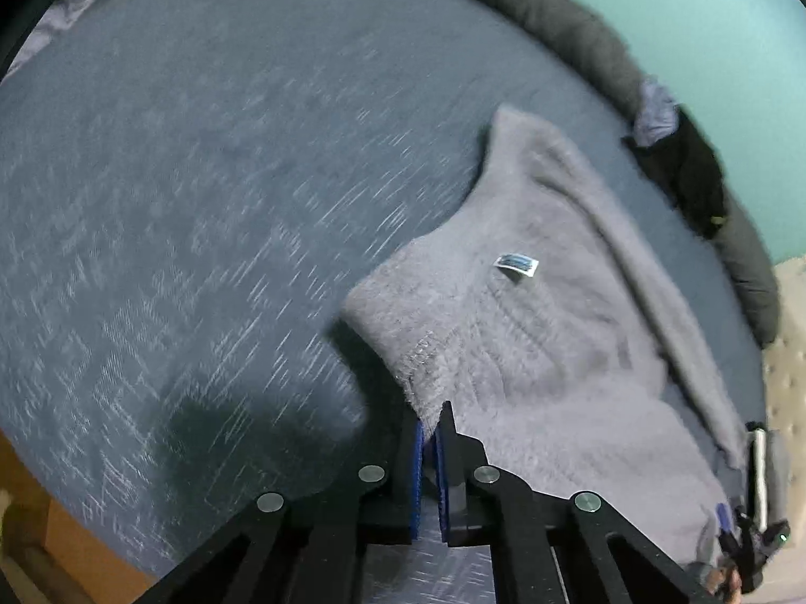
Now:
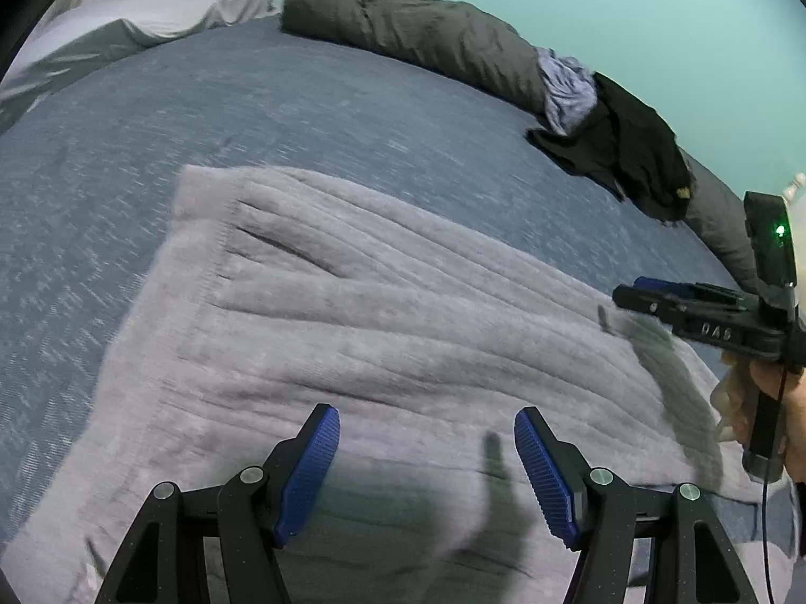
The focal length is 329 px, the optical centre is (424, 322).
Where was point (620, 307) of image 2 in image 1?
moved
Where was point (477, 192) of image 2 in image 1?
[596, 168]
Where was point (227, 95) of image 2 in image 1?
[447, 34]
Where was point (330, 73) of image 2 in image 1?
[503, 43]
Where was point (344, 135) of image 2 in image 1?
[530, 102]
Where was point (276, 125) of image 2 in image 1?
[492, 78]
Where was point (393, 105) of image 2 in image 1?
[548, 88]
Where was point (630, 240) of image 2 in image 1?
[670, 234]
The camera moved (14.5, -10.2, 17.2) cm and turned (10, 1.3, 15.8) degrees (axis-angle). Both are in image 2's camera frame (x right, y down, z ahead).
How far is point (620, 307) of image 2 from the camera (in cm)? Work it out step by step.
Match in image 1: it moved, so can't triangulate
Estimated depth ≈ 24.5 cm
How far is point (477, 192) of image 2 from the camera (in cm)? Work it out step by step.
Match in image 1: (596, 168)
Lens distortion: too large to triangulate
Estimated depth ≈ 30.2 cm
